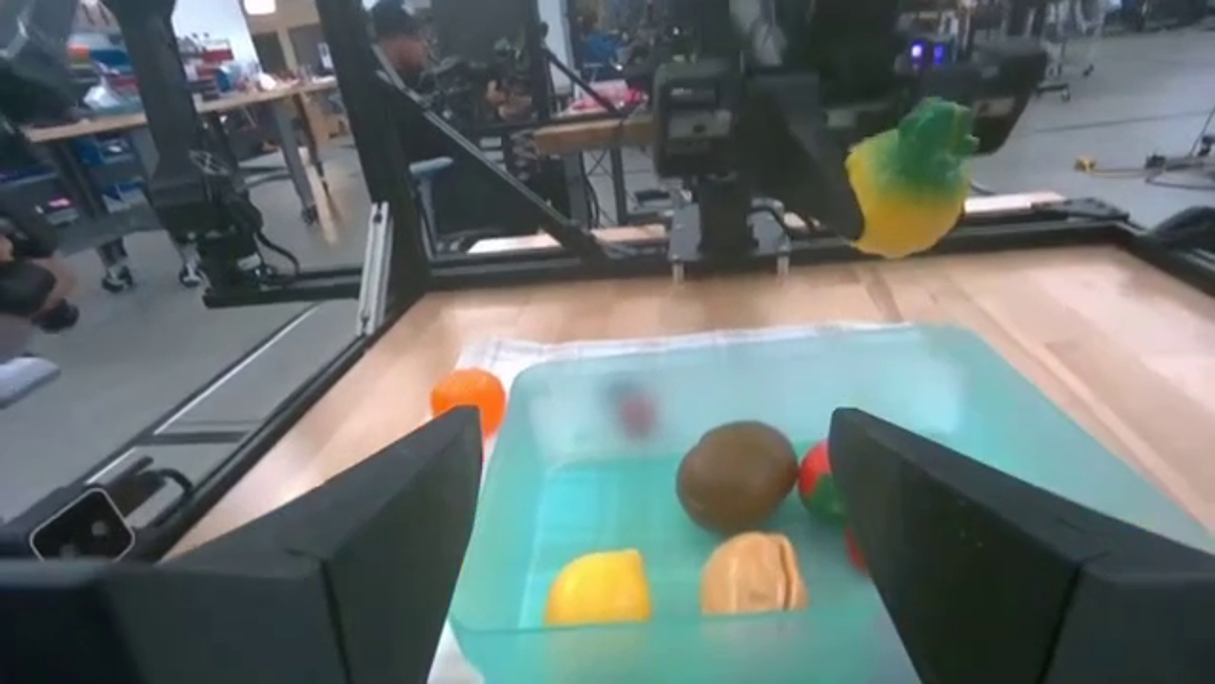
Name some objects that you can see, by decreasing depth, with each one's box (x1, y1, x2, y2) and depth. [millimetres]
1. teal plastic bin: [450, 327, 1215, 684], 384 mm
2. brown kiwi: [676, 422, 799, 534], 299 mm
3. yellow lemon: [545, 549, 653, 625], 245 mm

